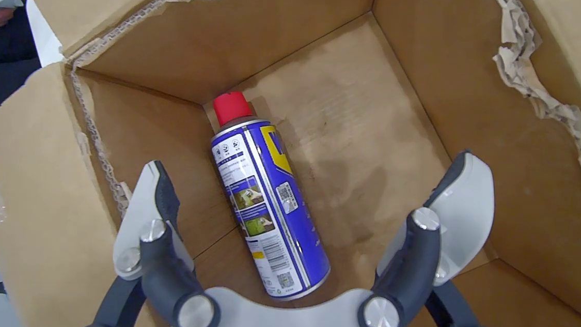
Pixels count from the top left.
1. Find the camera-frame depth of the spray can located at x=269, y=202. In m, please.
0.211 m or so.
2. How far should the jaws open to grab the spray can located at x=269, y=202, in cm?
Around 6.2 cm across.
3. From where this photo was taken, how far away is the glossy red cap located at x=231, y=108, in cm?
The depth is 23.5 cm.
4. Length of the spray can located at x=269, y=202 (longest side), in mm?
I make the spray can located at x=269, y=202 about 195 mm.
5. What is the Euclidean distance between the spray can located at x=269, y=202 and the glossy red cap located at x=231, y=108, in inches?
Straight line: 3.8 in.
